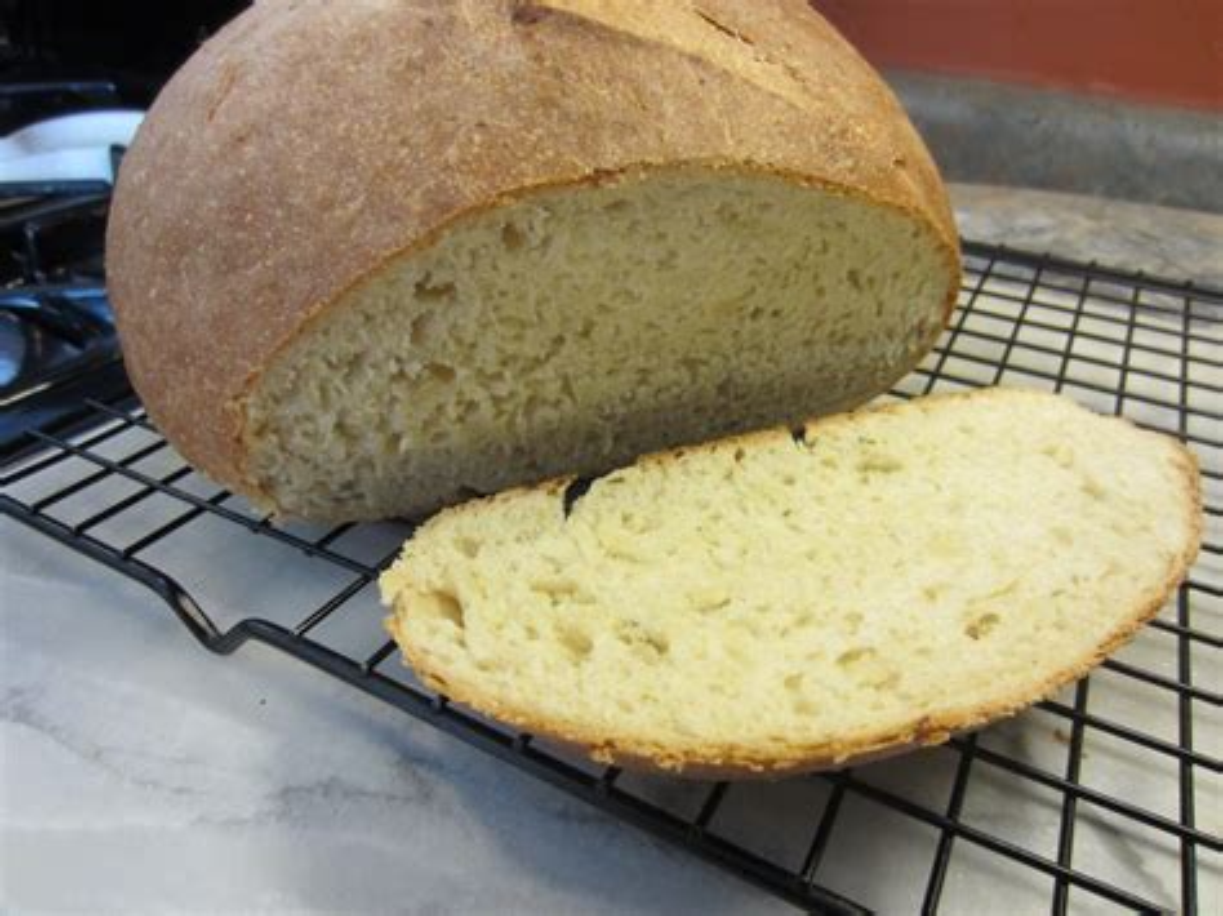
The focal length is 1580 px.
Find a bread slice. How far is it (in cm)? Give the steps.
Pixel: (801, 584)
Opposite edges: (406, 646), (1195, 522)
Size in the image = √((1195 - 406)² + (646 - 522)²) = 799 px
Actual size ≈ 17.0 cm
Depth = focal length × actual size / size in the image = 1580 × 17.0 / 799 = 33.6 cm
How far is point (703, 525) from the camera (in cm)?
35.6
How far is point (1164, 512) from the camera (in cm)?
35.5
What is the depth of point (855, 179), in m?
0.371
